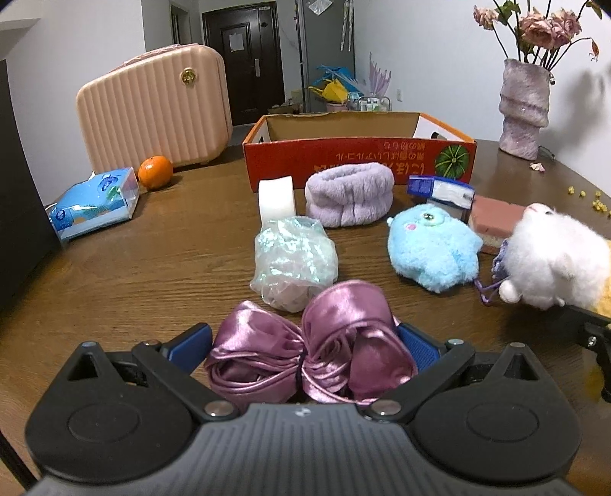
the spot at pixel column 474, row 337-the spot at pixel column 366, row 148 closer to camera ... the spot at pixel column 474, row 337
camera-to-spot at pixel column 119, row 43 distance ... 64.3 inches
distance camera to the spot at pixel column 246, row 483 ... 1.4 inches
